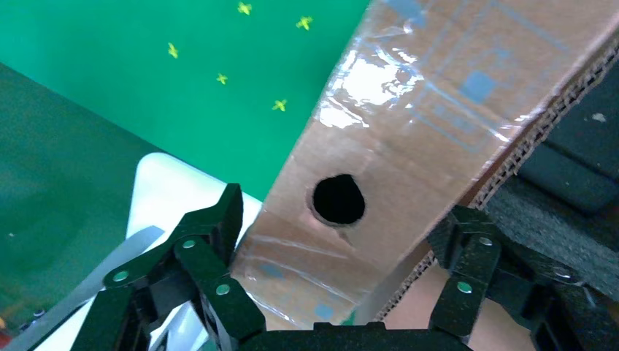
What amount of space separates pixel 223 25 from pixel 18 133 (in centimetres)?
37.3

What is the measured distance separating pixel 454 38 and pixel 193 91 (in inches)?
12.72

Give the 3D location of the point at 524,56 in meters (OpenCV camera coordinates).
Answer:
(0.061, -0.035, 0.090)

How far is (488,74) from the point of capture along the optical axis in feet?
0.31

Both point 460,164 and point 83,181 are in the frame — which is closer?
point 460,164

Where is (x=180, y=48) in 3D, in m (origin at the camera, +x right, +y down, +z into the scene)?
(-0.139, -0.139, 0.337)

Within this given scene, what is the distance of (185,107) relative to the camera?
1.210ft

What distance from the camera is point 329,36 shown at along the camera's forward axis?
298mm

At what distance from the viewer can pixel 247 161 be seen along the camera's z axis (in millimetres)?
382

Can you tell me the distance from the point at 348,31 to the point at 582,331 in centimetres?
27.7

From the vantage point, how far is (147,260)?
3.91 inches

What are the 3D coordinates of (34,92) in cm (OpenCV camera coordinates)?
(-36.3, -11.3, 41.3)

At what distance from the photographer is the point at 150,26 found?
1.096ft

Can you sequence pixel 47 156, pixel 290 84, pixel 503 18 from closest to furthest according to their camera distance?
pixel 503 18 → pixel 290 84 → pixel 47 156

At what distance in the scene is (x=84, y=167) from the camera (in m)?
0.46

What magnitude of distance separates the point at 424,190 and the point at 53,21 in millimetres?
451

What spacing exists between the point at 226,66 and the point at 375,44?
27.8cm

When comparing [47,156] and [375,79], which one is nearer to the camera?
[375,79]

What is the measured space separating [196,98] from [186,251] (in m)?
0.29

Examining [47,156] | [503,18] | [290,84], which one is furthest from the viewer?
[47,156]

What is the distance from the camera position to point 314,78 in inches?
12.56

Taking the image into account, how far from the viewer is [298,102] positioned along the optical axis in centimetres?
33.4

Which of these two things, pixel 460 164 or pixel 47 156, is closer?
pixel 460 164
